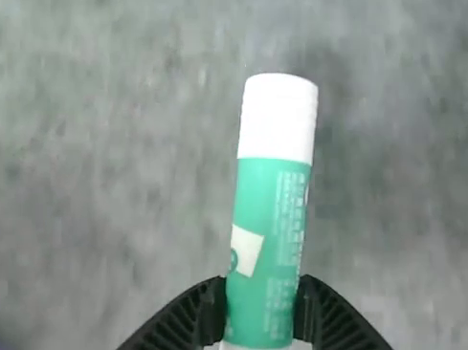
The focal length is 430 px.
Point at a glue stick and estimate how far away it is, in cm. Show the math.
Position in the image: (272, 230)
Edges: (232, 233), (302, 239)
Apparent size = sqrt((302 - 232)^2 + (239 - 233)^2) = 70 px
Real size ≈ 2.0 cm
Depth = focal length * real size / apparent size = 430 * 2.0 / 70 = 12.3 cm
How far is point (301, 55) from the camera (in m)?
0.143
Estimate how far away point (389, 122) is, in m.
0.146
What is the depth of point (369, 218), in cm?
15.1
